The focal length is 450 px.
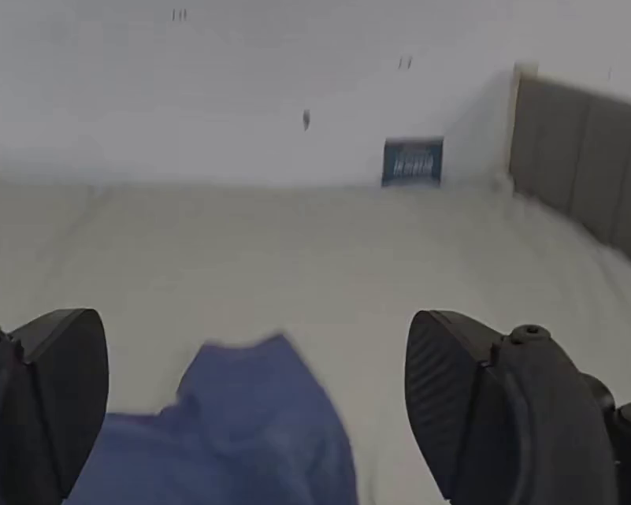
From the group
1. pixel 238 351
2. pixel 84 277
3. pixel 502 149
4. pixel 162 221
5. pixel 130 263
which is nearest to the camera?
pixel 238 351

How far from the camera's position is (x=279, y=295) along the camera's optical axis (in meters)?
0.73

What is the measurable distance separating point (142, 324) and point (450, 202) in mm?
771

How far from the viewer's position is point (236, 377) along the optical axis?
1.730 ft

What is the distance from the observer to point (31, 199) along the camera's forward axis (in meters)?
0.97

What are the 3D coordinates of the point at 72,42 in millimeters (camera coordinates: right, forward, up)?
(-660, 991, 543)

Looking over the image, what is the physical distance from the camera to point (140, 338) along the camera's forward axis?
1.985ft

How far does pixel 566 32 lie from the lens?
3.719 ft

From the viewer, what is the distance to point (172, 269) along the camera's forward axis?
30.54 inches

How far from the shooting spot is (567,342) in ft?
1.95

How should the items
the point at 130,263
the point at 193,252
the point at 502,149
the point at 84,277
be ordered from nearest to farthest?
the point at 84,277, the point at 130,263, the point at 193,252, the point at 502,149

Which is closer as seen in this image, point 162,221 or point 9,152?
point 162,221

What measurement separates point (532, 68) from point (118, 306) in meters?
1.17

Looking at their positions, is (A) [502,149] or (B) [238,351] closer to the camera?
(B) [238,351]

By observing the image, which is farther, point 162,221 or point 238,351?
point 162,221

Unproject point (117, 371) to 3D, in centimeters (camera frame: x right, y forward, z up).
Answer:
(-24.6, 54.1, -16.6)

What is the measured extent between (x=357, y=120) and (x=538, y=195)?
52.3 centimetres

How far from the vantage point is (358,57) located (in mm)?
1106

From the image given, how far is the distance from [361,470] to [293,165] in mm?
911

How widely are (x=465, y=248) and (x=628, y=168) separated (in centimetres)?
35.3

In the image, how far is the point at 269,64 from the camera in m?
1.09

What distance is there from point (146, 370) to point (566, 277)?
68.2cm

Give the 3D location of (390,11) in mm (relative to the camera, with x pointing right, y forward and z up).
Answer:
(216, 1056, 621)
